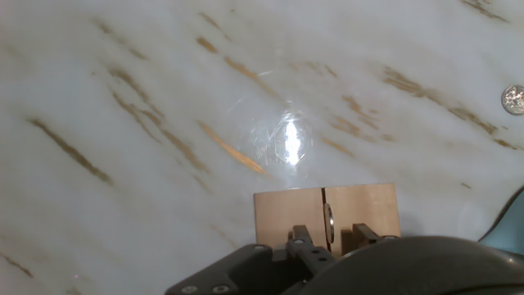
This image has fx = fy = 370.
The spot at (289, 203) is 0.049 meters above the table.
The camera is 0.298 meters above the table.
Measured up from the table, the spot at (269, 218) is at 0.049 meters.
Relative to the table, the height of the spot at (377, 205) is 0.048 meters.
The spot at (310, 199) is 0.049 meters above the table.
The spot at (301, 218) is 0.049 meters above the table.
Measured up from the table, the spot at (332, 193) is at 0.048 meters.
